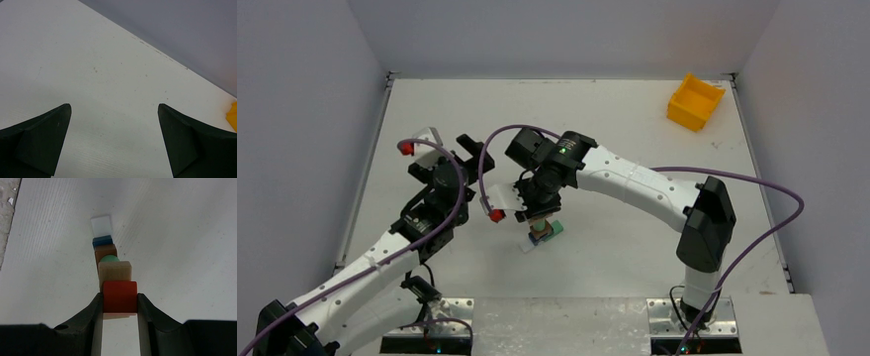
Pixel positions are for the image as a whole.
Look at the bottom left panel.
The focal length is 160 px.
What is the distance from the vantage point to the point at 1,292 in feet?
0.975

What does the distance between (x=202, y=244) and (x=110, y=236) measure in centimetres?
18.4

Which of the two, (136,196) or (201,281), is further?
(201,281)

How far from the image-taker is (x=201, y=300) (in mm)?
358

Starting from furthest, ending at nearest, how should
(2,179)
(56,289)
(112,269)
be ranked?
(56,289), (2,179), (112,269)

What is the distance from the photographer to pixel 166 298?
0.345 m

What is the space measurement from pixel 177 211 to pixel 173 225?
25 millimetres

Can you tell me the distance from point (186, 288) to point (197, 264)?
0.057 metres

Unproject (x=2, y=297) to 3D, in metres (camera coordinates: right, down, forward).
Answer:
(-0.216, 0.058, 0.302)

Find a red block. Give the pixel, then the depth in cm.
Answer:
(119, 296), 13.8 cm

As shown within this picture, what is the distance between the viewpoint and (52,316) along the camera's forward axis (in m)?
0.330

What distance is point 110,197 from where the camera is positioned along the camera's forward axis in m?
0.259

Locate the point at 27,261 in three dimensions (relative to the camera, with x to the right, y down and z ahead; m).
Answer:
(-0.157, -0.010, 0.281)

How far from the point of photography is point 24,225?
0.259 metres

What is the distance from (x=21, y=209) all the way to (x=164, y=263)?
0.853 ft

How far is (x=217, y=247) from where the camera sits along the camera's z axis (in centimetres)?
31.4

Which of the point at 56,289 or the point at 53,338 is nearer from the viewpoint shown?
the point at 53,338

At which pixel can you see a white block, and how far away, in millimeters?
(101, 224), 269 millimeters

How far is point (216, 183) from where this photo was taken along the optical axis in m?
0.269
